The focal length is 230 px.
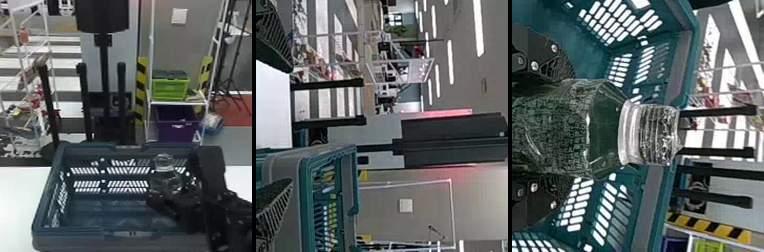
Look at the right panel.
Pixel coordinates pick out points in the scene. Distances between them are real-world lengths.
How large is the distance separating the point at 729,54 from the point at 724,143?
58.17 inches

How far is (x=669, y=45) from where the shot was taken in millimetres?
446

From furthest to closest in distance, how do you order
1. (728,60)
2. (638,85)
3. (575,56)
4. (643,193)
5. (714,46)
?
(728,60) → (714,46) → (575,56) → (638,85) → (643,193)

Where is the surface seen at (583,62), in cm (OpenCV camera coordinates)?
(-12.1, -14.4, 52.5)

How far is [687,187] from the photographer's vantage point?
217.7 centimetres

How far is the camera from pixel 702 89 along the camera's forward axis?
202.1cm

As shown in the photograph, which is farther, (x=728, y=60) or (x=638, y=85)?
(x=728, y=60)

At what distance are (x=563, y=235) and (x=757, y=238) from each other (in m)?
1.697

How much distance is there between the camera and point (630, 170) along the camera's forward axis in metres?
0.382

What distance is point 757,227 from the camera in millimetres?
1663

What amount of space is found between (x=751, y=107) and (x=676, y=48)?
129.5 centimetres

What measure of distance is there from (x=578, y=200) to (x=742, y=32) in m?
4.657

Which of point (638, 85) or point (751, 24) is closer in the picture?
point (638, 85)

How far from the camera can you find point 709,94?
1.801 m

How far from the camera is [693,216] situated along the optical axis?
2.011 metres

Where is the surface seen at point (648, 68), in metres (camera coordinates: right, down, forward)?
(0.021, -0.115, 0.458)

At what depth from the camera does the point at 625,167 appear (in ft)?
1.282

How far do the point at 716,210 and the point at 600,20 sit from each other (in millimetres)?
1873

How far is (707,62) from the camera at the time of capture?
9.692 ft

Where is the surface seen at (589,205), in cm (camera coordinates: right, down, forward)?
(-8.6, 14.2, 41.6)

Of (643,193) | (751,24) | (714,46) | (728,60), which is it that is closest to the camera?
(643,193)

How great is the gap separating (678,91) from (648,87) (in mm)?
78

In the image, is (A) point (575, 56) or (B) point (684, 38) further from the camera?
(A) point (575, 56)
